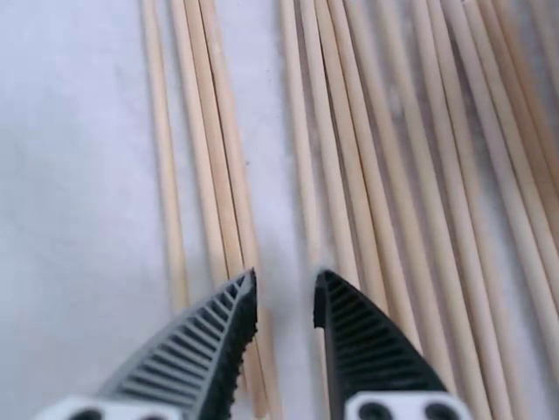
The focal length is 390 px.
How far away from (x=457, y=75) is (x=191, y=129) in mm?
101

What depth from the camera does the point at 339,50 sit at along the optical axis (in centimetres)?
15.4

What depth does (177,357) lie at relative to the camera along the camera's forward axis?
0.293 feet

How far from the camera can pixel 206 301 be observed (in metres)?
0.107

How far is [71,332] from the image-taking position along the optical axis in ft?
0.470

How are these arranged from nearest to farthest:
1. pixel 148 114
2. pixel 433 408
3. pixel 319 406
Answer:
pixel 433 408, pixel 319 406, pixel 148 114

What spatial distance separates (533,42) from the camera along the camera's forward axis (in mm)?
149

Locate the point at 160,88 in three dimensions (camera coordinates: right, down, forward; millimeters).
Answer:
(-48, -49, 157)

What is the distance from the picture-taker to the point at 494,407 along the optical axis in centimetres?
12.7

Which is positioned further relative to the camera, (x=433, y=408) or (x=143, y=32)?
(x=143, y=32)

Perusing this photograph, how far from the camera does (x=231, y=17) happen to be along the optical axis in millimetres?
160

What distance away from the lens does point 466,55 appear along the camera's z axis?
14.8 cm

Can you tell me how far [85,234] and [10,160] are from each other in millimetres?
45

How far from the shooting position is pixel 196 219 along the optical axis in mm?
147

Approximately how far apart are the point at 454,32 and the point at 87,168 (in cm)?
15.0

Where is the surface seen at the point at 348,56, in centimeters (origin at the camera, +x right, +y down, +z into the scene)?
(2.6, -6.0, 15.2)

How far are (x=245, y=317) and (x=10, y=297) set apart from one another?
98 mm

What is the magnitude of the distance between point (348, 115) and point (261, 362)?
0.308ft

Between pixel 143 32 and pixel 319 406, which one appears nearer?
pixel 319 406

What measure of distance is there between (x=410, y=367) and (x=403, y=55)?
11.5 centimetres

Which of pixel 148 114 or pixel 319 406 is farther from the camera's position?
pixel 148 114

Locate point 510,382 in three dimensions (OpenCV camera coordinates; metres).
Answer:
(0.075, 0.056, 0.129)

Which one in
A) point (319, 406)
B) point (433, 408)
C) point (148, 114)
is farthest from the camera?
point (148, 114)
